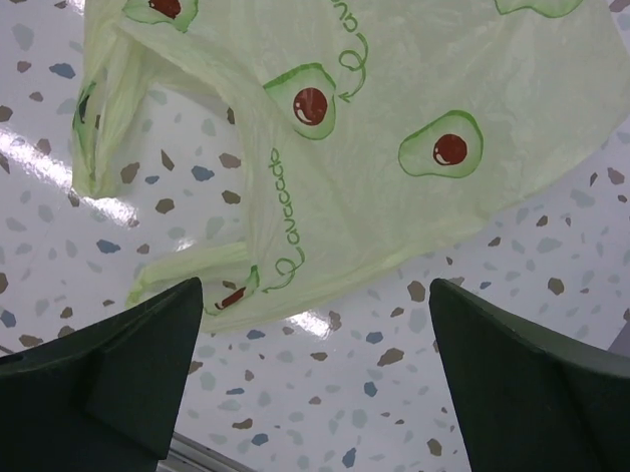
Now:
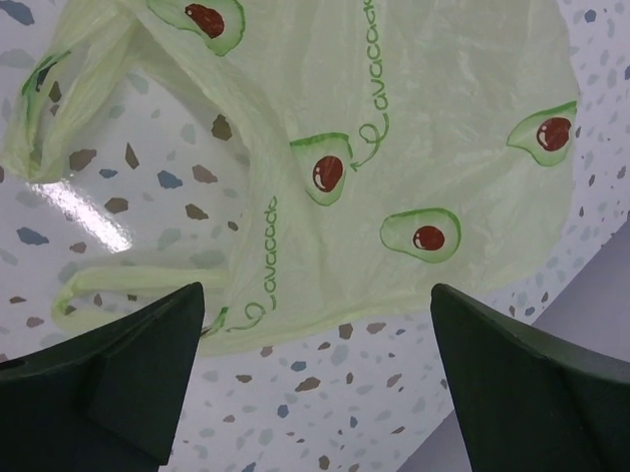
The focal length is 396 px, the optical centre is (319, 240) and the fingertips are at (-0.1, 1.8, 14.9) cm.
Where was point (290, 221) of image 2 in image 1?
[295, 169]
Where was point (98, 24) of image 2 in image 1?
[106, 51]
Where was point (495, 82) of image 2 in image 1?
out of view
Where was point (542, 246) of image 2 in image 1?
[596, 115]
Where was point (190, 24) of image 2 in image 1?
[159, 16]
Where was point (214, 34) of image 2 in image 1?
[174, 14]
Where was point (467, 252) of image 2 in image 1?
[494, 148]
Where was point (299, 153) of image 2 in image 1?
[274, 93]
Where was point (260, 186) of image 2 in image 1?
[255, 141]
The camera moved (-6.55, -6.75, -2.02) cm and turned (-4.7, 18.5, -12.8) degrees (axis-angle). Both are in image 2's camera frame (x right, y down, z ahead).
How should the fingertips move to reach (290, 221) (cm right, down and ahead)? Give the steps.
In image 1: (295, 169)
Lens distortion: small
With the camera's turn undone = (295, 169) rotated by (4.7, -18.5, 12.8) degrees = (181, 110)
Disparity in y = 110 - 221 = -111 px
Pixels from centre = 110 - 240 = -130 px
Depth = (focal length * move down - pixels from centre * move ahead) / disparity = (396 * (-6.75) - (-130) * (-2.02)) / (-111) = (-2673 - 262.6) / (-111) = -2935.6 / (-111) = 26.4 cm
Right of the camera = (x - centre x) * depth / focal length = (290 - 319) * 26.4 / 396 = -1.9 cm
Down from the camera = (y - centre y) * depth / focal length = (221 - 240) * 26.4 / 396 = -1.3 cm
From the fingertips = (right, down, depth) - fingertips = (-1.9, -1.3, 26.4) - (-0.1, 1.8, 14.9) = (-1.8, -3.1, 11.5) cm
Would the fingertips close on that exact spot? no
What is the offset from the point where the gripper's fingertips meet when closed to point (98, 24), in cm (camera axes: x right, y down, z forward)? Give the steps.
In image 1: (106, 51)
Lens distortion: small
With the camera's turn undone = (106, 51) rotated by (4.7, -18.5, 12.8) degrees = (-46, -124)
Disparity in y = -124 - 24 = -148 px
Pixels from centre = -124 - 240 = -364 px
Depth = (focal length * move down - pixels from centre * move ahead) / disparity = (396 * (-6.75) - (-364) * (-2.02)) / (-148) = (-2673 - 735.28) / (-148) = -3408.28 / (-148) = 23.0 cm
Right of the camera: about -13.0 cm
Down from the camera: about -12.8 cm
From the fingertips = (right, down, depth) - fingertips = (-13.0, -12.8, 23.0) - (-0.1, 1.8, 14.9) = (-12.9, -14.6, 8.1) cm
Would the fingertips close on that exact spot? no
